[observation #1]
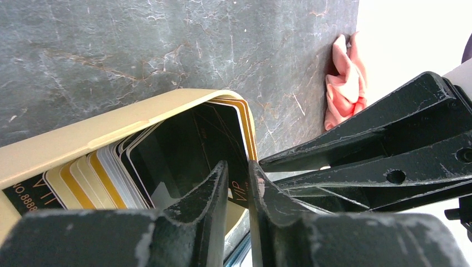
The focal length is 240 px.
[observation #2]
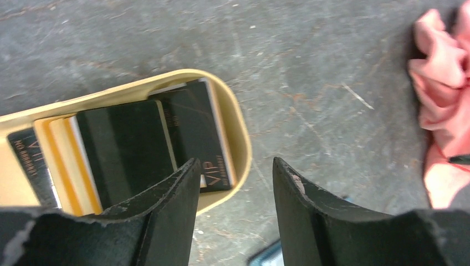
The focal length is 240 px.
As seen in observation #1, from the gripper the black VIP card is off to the left.
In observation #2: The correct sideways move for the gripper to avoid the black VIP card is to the right.
